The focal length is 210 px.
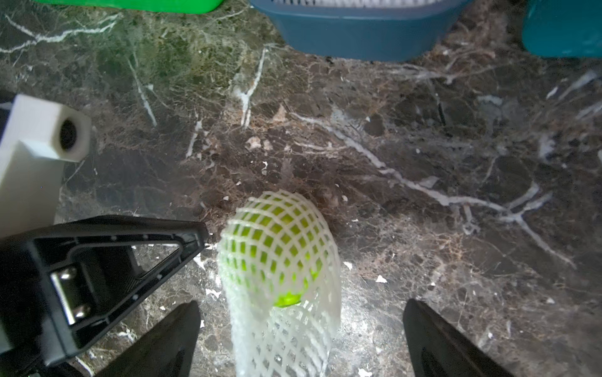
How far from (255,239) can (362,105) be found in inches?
5.28

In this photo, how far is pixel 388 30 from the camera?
4.90 inches

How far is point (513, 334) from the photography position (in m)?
0.154

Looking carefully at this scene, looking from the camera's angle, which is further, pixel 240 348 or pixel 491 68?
pixel 491 68

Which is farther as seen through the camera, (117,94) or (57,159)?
(117,94)

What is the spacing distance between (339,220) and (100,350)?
0.342 meters

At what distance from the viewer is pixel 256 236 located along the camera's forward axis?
0.444 ft

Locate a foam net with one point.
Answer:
(286, 342)

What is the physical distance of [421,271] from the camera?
0.556ft

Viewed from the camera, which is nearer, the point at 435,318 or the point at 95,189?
the point at 435,318

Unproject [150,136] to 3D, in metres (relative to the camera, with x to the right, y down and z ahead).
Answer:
(-0.168, -0.060, 0.240)

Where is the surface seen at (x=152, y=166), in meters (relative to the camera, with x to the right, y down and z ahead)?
(-0.166, -0.028, 0.240)

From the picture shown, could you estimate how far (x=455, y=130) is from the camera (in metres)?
0.161

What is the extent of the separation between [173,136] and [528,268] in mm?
331

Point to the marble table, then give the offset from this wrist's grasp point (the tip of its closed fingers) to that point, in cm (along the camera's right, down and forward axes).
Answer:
(424, 146), offset (9.9, -8.5, 7.2)

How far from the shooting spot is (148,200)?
0.243 metres

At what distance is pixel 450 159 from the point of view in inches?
6.40

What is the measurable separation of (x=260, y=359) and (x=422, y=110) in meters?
0.198

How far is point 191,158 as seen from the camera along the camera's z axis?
22.6cm
